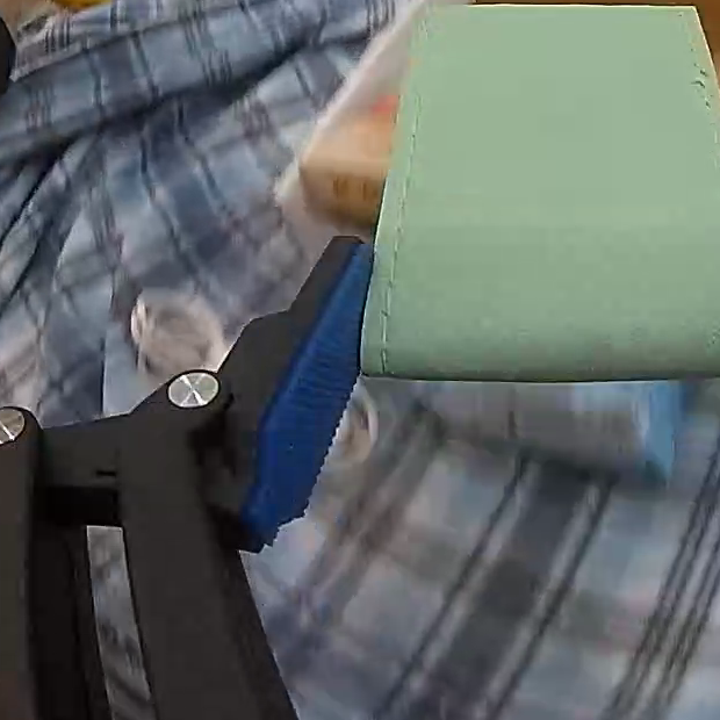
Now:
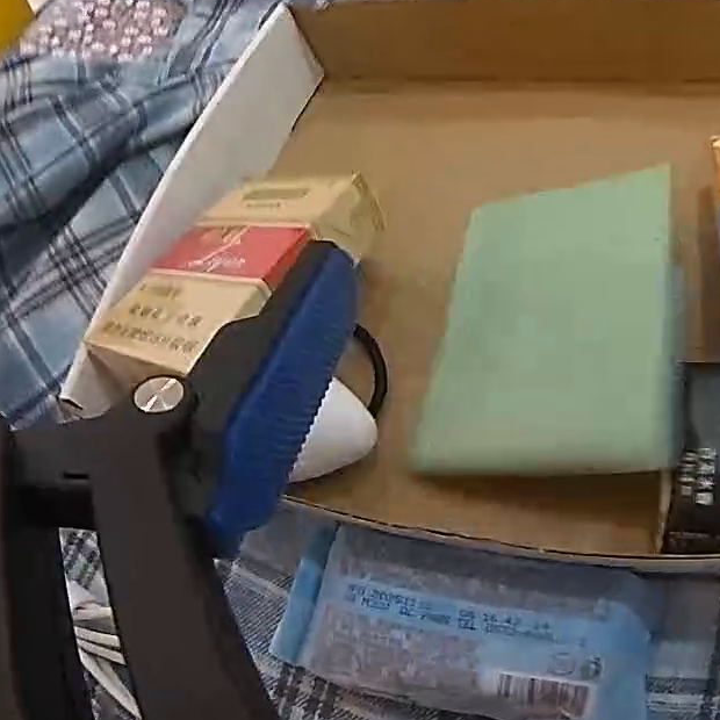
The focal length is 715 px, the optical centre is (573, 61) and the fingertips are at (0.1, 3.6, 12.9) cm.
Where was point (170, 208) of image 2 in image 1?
[365, 87]
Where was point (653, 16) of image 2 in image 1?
out of view
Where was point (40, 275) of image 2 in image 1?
[227, 127]
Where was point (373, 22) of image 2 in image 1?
out of view
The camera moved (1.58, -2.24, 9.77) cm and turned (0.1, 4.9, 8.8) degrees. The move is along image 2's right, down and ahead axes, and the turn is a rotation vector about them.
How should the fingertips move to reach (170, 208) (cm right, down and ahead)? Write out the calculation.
Same point in image 1: (365, 87)
Lens distortion: too large to triangulate
Depth ≈ 20.6 cm
Right of the camera ≈ -13.4 cm
Down from the camera ≈ 4.9 cm
Offset = (right, down, depth) − fingertips = (-13.4, 4.9, 20.6) − (0.1, 3.6, 12.9) = (-13.5, 1.3, 7.7) cm
Between the fingers? no
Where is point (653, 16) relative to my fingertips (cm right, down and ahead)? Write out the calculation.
Same point in image 1: out of view, so can't triangulate
Depth ≈ 25.8 cm
Right of the camera = (x − centre x) × depth ÷ focal length = (653 − 573) × 25.8 ÷ 715 = 2.9 cm
Down from the camera = (y − centre y) × depth ÷ focal length = (16 − 61) × 25.8 ÷ 715 = -1.6 cm
Offset = (right, down, depth) − fingertips = (2.9, -1.6, 25.8) − (0.1, 3.6, 12.9) = (2.8, -5.2, 12.9) cm
Between the fingers? no
